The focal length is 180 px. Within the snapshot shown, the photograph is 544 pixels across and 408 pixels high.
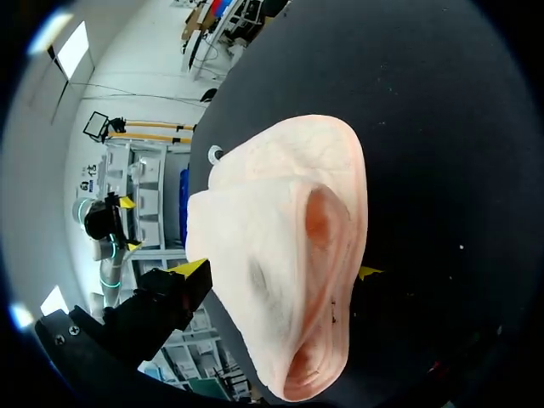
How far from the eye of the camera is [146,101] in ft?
5.269

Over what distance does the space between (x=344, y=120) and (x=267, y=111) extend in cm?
10.5

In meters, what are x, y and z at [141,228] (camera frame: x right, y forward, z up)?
(-1.490, 1.562, -0.286)

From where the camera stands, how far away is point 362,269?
3.42 inches

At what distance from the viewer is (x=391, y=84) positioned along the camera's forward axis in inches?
2.70

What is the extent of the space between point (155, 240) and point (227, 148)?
1.947 meters

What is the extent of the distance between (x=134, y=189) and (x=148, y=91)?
4.446ft

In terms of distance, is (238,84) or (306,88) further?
(238,84)

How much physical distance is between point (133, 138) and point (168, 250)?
1.363 meters

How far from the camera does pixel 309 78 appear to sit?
12.2 cm

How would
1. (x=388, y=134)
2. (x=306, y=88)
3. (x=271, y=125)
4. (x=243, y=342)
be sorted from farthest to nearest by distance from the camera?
(x=243, y=342) > (x=271, y=125) > (x=306, y=88) > (x=388, y=134)

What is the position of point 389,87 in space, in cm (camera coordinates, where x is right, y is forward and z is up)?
(6.4, 7.0, 6.4)

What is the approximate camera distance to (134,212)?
1.579 metres

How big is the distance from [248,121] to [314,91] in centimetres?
11.9

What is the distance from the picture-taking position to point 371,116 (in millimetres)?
84

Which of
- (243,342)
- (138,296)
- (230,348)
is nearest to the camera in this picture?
(138,296)

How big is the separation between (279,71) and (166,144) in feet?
6.608

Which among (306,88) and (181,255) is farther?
(181,255)

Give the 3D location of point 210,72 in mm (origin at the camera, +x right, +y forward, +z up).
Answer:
(-914, 1887, 1803)

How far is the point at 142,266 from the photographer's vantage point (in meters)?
1.564

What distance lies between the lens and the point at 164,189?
1867 millimetres

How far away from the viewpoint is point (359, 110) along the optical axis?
0.292ft

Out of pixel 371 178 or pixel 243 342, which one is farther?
pixel 243 342
